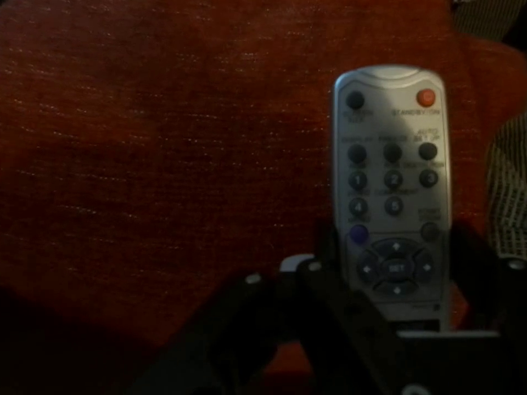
Input: wondering how long the grey remote seen at (393, 131) is
(1) 4.0 inches
(2) 2.6 inches
Output: 1
Input: 3.9 inches: is the grey remote seen at (393, 131) wider than that?
(1) Yes
(2) No
Output: 2
Input: farther from camera: the grey remote seen at (393, 131) or the fleece seen at (158, 164)?
(1) the grey remote
(2) the fleece
Output: 2
Input: How far is the grey remote seen at (393, 131) to the fleece seen at (158, 164)?
(1) 7.5 inches
(2) 14.7 inches
Output: 1
